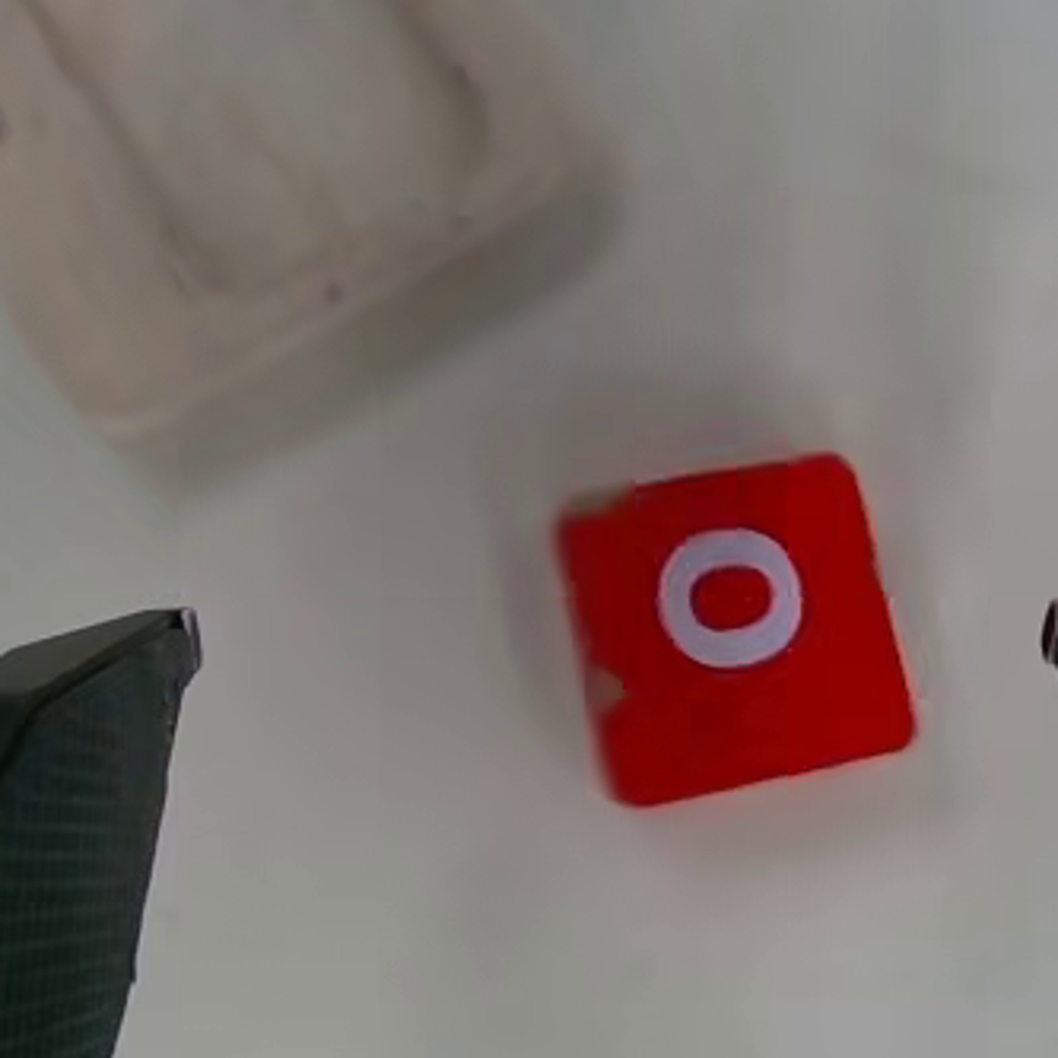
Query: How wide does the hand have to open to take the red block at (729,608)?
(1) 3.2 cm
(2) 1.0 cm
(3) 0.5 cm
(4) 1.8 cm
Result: 1
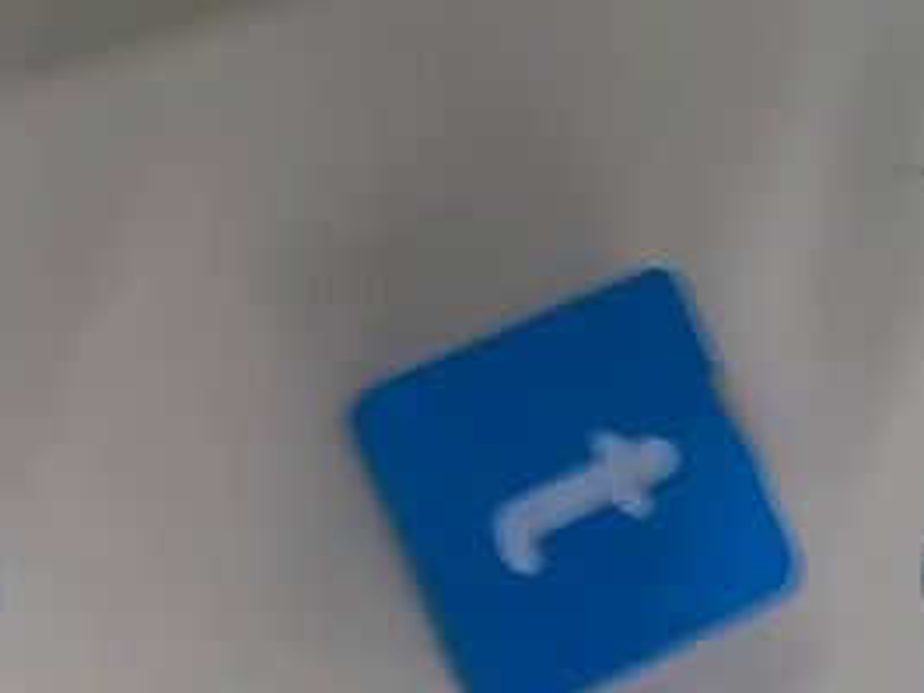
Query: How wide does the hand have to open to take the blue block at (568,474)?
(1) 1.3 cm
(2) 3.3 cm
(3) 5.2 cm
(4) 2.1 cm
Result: 2
